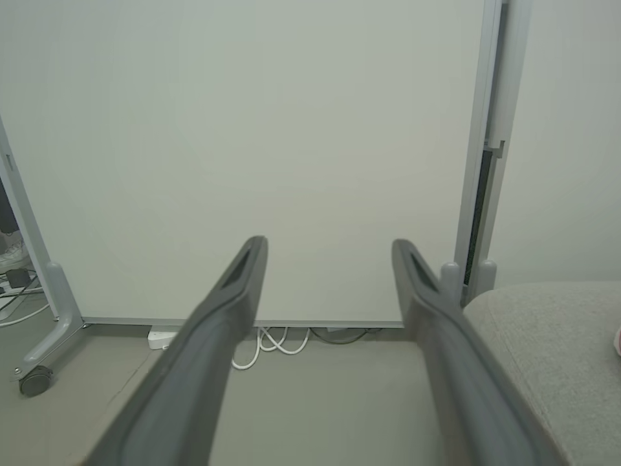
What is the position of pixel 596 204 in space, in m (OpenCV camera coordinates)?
(0.589, -0.058, 0.598)

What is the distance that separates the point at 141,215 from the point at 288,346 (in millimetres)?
466

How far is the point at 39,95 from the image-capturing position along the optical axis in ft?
2.097

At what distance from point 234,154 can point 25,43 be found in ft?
1.455

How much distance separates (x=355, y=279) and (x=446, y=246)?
0.704 ft

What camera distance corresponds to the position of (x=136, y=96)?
0.618 meters

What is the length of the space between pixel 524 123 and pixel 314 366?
26.94 inches

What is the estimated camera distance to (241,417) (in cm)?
64.6

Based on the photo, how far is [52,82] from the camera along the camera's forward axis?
0.626 metres

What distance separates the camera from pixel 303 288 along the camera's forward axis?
2.459ft

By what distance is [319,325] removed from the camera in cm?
78.7

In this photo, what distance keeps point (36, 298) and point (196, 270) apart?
760 mm

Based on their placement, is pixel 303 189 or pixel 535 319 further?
pixel 303 189

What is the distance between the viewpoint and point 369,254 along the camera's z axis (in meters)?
0.696

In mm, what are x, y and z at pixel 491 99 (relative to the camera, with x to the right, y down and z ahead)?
(335, -249, 560)

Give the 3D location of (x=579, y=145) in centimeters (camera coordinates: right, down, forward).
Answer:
(51.4, -16.7, 55.9)

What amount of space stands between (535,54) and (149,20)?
2.232 feet

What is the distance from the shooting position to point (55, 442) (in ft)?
2.017

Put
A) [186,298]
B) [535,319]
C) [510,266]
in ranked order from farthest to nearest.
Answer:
1. [186,298]
2. [510,266]
3. [535,319]

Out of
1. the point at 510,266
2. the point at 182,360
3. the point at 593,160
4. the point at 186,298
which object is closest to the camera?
the point at 182,360

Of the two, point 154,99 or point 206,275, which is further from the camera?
point 206,275

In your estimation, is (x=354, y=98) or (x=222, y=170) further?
(x=222, y=170)

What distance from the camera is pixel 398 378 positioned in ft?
2.315
